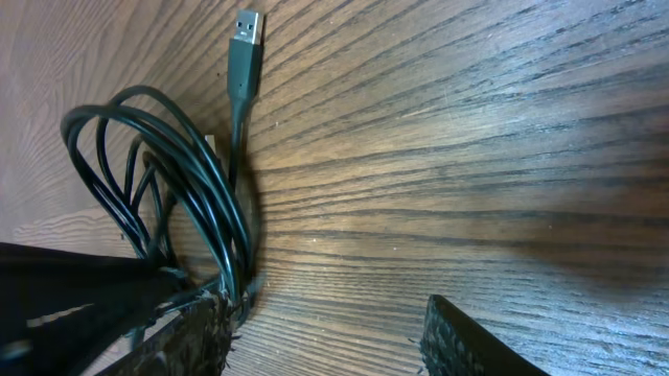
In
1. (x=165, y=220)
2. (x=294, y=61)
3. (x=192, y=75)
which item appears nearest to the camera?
(x=294, y=61)

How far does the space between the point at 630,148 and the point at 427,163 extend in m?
0.05

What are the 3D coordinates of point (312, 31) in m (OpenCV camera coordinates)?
(-0.008, -0.061, 0.134)

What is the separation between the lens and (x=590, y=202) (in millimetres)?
91

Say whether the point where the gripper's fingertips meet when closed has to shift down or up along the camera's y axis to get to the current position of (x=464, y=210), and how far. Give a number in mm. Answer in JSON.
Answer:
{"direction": "up", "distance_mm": 27}

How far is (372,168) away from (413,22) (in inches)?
2.04

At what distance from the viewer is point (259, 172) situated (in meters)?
0.17

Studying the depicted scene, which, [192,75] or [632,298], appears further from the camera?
[192,75]

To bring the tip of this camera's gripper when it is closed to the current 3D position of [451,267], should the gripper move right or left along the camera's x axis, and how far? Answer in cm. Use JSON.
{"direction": "right", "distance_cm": 4.2}

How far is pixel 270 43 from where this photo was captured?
0.15 metres

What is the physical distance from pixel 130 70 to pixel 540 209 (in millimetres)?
255

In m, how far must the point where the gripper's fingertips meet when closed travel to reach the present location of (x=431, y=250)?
0.05

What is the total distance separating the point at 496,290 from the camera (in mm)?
111

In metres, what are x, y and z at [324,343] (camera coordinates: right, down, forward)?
(-0.004, 0.078, 0.168)

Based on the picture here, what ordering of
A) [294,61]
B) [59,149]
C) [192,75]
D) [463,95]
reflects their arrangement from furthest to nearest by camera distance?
1. [59,149]
2. [192,75]
3. [294,61]
4. [463,95]

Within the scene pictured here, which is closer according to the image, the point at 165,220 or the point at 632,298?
the point at 632,298

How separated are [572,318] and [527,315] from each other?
0.039 feet

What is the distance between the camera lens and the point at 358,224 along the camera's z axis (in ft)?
0.46

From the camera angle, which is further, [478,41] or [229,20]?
[229,20]

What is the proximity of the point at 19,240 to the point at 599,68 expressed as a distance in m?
0.88

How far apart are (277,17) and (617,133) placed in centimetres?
12.5

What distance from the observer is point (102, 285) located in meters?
0.15

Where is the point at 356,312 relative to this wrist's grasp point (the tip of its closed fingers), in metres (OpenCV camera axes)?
(0.011, 0.022, 0.056)

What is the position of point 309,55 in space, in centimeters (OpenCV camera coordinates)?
(-0.9, -5.3, 13.7)

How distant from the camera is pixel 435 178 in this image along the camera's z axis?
11.6 centimetres

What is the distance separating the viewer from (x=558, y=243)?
0.319 feet

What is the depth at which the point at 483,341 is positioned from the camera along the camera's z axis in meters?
0.07
